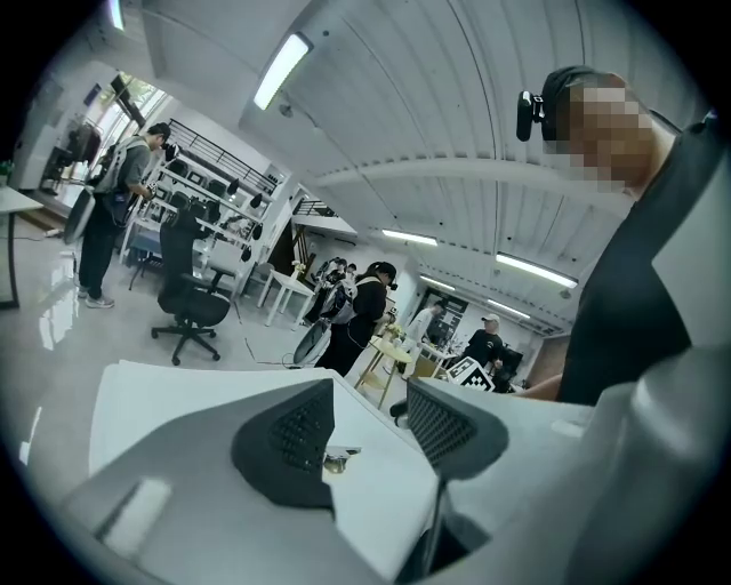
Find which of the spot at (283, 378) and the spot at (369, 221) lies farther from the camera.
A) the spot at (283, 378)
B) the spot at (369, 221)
B

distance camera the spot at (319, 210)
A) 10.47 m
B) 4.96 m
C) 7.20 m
B

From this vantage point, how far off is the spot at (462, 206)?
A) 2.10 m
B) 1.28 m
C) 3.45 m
A

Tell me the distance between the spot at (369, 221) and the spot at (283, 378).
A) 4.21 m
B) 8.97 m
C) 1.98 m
A

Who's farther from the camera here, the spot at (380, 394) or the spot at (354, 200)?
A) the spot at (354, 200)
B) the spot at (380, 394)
A

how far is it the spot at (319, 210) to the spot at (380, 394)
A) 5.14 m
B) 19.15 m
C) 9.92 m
A

